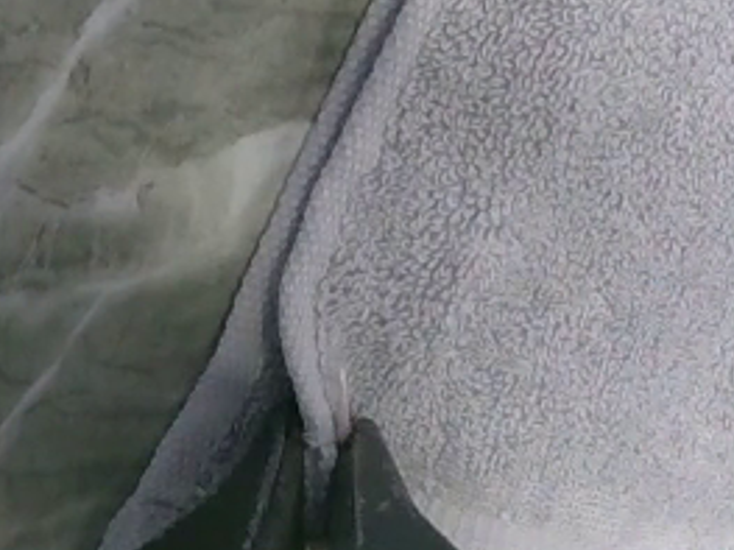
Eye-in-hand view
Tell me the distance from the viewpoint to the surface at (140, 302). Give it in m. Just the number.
0.134
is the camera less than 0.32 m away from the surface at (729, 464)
Yes.
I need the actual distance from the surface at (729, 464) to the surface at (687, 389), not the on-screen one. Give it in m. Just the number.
0.025
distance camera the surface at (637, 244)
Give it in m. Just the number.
0.168
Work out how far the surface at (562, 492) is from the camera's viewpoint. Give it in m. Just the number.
0.181
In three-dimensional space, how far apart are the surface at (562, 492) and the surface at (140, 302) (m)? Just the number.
0.083
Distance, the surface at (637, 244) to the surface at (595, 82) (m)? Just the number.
0.029
